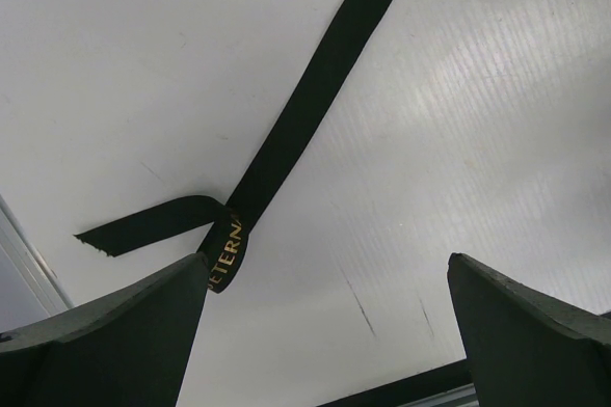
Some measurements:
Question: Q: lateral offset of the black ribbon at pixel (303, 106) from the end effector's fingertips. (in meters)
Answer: Left: 0.015 m.

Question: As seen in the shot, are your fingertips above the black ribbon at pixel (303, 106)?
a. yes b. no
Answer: b. no

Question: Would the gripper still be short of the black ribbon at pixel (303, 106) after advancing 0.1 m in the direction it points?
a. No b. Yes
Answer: b. Yes

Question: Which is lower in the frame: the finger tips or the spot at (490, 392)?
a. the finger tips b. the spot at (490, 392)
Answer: b. the spot at (490, 392)

